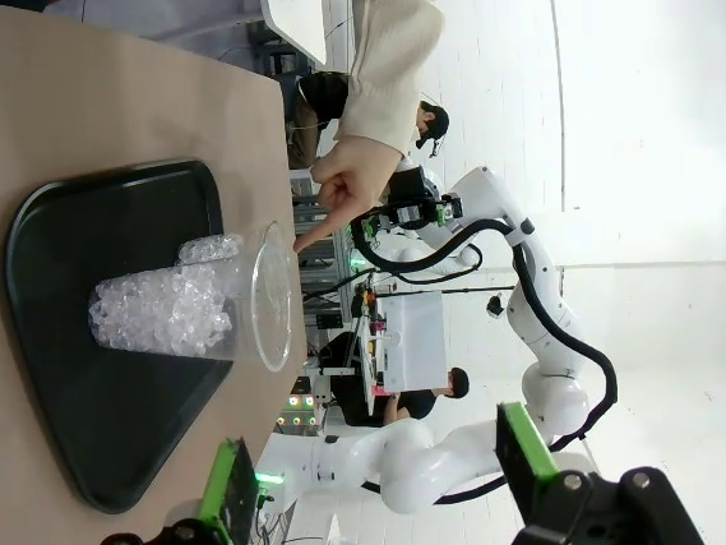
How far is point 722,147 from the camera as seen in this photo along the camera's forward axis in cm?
330.6

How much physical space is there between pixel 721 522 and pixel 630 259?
97.57 inches

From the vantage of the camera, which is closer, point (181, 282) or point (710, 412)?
point (181, 282)

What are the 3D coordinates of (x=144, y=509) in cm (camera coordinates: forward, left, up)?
(36.8, 21.3, -22.5)

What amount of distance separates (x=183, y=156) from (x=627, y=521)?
514mm

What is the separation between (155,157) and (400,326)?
2.391 meters

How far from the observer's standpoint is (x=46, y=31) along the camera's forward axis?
0.808 ft

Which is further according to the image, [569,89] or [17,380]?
[569,89]

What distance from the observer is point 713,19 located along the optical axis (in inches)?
118.41

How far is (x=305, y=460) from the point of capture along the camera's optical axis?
87.2 cm

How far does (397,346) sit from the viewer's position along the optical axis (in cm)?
268.3

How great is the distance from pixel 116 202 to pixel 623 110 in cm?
423.0

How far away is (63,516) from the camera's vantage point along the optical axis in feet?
0.841

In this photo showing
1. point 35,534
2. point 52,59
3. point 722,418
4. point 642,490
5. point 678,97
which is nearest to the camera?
point 642,490

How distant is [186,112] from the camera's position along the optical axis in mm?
481

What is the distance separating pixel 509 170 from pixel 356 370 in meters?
2.238

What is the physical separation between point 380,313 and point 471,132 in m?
1.901

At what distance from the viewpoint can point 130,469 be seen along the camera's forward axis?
0.355m

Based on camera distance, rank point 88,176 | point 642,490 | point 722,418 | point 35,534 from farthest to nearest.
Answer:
point 722,418 > point 88,176 > point 35,534 > point 642,490

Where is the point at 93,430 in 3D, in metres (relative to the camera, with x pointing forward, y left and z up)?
(0.311, 0.218, -0.123)

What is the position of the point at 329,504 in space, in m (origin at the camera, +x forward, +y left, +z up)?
(3.169, 0.258, -1.755)

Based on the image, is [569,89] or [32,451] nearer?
[32,451]

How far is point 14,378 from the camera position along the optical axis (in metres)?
0.236
